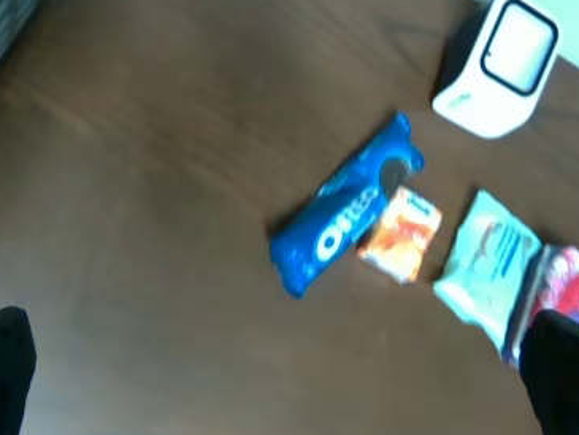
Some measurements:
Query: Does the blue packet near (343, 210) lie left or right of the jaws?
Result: Right
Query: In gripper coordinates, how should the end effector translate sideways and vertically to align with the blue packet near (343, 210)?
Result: Right: 2.3 inches, then down: 6.4 inches
